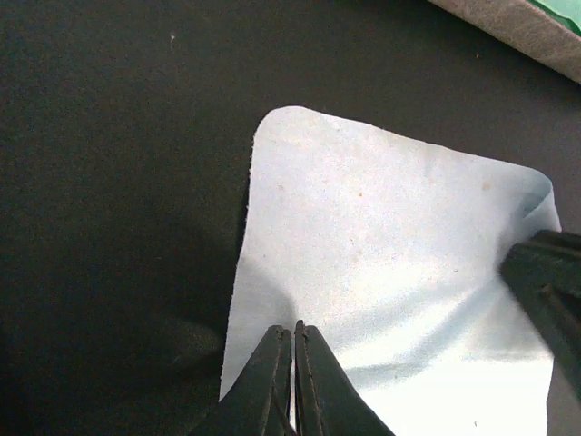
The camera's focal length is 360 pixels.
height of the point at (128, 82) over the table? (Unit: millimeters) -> 0
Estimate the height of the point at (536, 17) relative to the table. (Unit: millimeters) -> 16
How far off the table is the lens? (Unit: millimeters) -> 91
